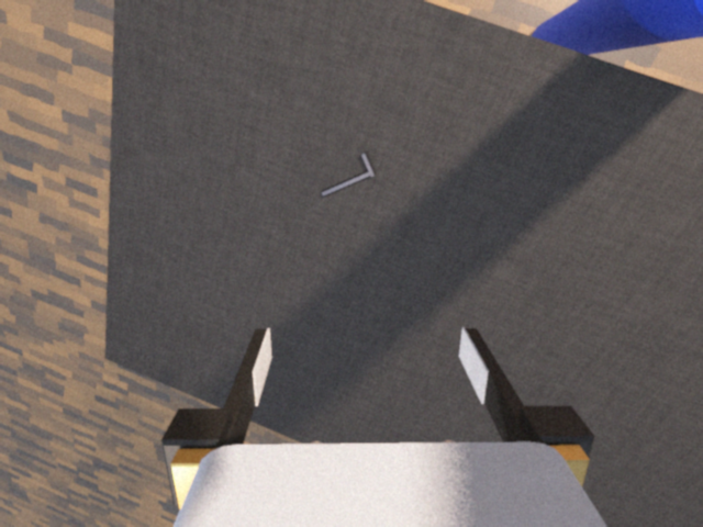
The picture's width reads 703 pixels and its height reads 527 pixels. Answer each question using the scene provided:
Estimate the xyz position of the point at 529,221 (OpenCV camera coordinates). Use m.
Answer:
(0.184, -0.044, 0.428)

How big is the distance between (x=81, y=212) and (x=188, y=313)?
1265 mm

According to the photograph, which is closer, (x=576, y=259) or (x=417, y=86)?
(x=417, y=86)

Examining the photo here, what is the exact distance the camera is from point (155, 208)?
0.53 m

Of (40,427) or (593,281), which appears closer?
(593,281)

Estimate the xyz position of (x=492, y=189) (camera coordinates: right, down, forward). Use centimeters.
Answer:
(14.4, -7.6, 42.4)

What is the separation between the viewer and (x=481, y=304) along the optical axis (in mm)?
479

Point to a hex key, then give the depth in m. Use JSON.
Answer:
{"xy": [353, 179], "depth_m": 0.447}

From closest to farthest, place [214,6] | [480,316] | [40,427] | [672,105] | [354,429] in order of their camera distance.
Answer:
[672,105], [214,6], [480,316], [354,429], [40,427]

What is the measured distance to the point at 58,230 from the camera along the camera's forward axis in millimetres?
1612

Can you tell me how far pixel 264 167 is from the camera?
1.548 ft

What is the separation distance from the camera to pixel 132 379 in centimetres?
187.0

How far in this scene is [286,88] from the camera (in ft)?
1.41

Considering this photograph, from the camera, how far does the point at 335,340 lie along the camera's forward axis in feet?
1.80

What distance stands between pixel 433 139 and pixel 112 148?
386 millimetres

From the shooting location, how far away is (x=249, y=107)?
44.7 centimetres

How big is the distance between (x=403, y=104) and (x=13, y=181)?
176.7 centimetres

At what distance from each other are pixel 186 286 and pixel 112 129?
0.21 meters
